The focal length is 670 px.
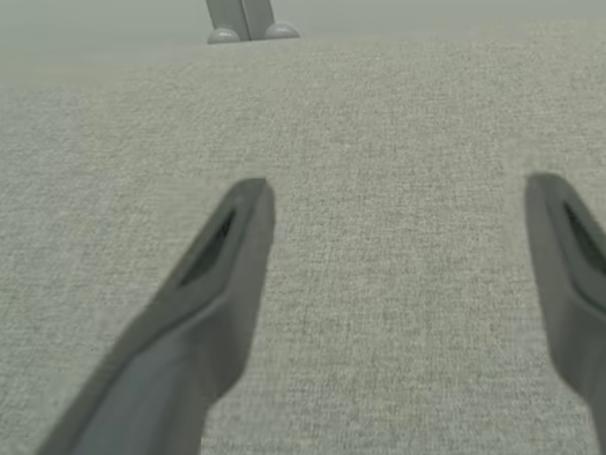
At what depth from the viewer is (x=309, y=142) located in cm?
31.0

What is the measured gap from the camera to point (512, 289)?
0.225 metres

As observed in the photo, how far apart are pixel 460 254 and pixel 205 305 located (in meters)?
0.171

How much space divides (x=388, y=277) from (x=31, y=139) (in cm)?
21.5

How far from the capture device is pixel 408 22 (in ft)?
2.310

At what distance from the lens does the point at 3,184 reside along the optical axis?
32.6 cm

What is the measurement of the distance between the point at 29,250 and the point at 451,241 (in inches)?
6.70

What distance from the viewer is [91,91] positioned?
0.395m

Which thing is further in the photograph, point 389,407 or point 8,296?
point 8,296

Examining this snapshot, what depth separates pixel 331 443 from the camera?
7.91 inches

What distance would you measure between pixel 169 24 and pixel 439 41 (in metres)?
0.454

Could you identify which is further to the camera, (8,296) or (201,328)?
(8,296)

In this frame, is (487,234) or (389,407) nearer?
(389,407)

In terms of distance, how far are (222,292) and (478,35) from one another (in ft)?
1.133

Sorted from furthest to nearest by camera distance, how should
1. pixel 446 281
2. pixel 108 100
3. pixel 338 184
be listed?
pixel 108 100, pixel 338 184, pixel 446 281

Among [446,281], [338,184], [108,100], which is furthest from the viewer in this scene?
[108,100]

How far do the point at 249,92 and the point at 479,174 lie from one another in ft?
0.483

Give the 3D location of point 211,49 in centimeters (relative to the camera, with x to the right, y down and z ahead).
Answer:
(-6.1, -11.9, 44.4)

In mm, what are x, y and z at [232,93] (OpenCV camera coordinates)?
(-38, -73, 363)

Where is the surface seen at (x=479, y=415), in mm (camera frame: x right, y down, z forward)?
(52, 54, 197)

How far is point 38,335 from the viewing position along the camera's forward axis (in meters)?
0.251

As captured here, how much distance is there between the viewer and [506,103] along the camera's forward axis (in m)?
0.311

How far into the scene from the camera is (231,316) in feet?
0.289
